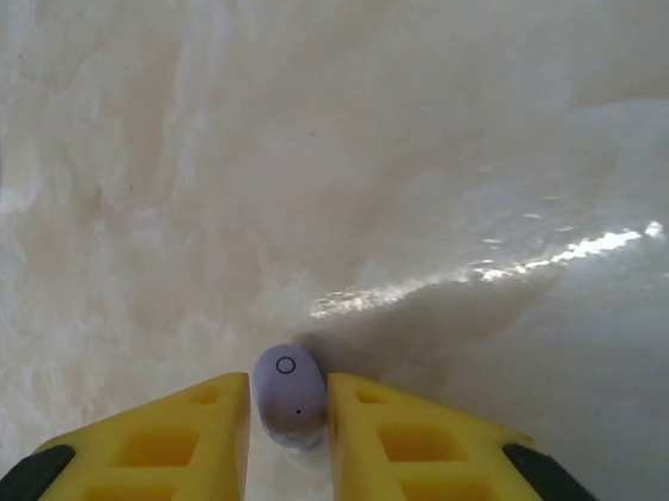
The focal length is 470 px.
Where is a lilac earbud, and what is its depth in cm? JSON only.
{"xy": [287, 380], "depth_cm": 9.8}
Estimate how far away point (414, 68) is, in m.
0.086
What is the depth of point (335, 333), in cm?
10.3
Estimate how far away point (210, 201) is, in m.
0.128
